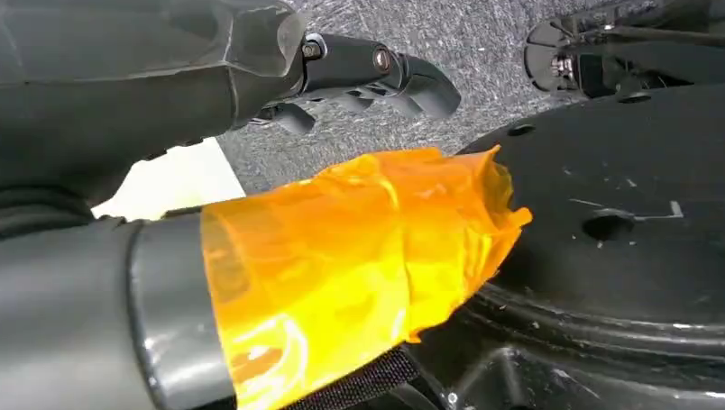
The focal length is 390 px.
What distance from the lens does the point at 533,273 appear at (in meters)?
0.076

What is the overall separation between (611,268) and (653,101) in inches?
2.82

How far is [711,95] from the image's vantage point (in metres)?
0.104

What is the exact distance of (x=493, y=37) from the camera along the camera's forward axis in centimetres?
55.7

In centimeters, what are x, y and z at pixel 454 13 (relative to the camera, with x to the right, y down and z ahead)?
(13.5, -28.0, 56.9)

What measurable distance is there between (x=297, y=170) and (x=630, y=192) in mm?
852

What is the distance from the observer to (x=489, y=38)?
0.562 metres

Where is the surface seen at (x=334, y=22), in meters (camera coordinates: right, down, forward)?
(-0.048, -0.316, 0.676)

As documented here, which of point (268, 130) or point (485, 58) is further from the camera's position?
point (268, 130)

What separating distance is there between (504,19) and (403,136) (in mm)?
253

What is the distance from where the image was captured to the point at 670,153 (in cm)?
8.7

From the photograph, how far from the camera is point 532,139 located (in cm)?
11.7

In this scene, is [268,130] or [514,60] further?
[268,130]

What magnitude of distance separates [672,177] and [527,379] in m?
0.052

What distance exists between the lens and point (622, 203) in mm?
79

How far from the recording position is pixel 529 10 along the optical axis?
518mm

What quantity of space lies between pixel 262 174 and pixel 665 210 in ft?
3.128

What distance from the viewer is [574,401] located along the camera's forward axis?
65 mm

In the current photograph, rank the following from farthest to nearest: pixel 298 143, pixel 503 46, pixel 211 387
pixel 298 143, pixel 503 46, pixel 211 387

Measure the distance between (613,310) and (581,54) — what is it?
1.500ft

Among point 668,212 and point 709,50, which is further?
point 709,50

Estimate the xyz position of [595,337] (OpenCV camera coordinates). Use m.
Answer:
(0.039, 0.022, 0.064)

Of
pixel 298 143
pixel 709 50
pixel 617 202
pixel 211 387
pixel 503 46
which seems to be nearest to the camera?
pixel 211 387
